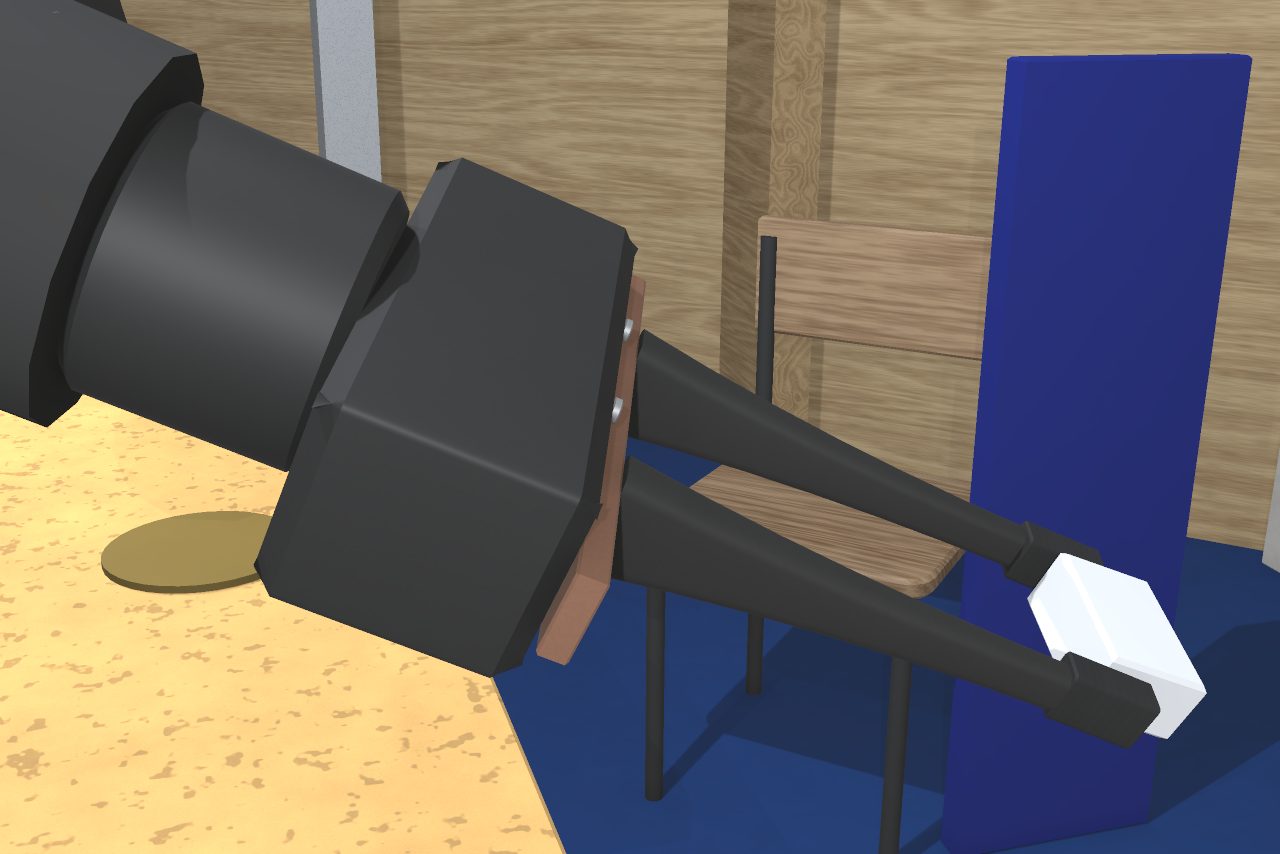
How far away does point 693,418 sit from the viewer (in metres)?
0.308

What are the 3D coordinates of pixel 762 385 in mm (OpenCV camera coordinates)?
(202, -68, 2323)

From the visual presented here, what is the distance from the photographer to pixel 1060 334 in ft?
5.983

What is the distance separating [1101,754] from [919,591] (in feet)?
1.459

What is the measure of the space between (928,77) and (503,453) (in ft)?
10.341

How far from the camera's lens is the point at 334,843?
1.635 feet

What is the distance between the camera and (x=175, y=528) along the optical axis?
762mm

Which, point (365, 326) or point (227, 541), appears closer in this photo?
point (365, 326)

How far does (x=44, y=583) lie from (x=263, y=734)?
0.669ft

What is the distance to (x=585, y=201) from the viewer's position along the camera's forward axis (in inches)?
146.44

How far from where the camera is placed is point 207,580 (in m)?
0.698

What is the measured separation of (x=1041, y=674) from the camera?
27.6 centimetres

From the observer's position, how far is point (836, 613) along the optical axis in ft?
0.882

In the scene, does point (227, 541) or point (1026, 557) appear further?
point (227, 541)

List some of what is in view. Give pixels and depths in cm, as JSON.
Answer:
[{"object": "block", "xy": [1117, 632], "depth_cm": 29.4}]

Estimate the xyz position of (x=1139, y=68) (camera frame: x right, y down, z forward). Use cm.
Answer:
(61.6, -44.2, 173.9)

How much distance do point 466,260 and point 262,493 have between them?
582mm

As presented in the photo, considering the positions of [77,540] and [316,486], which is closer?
[316,486]
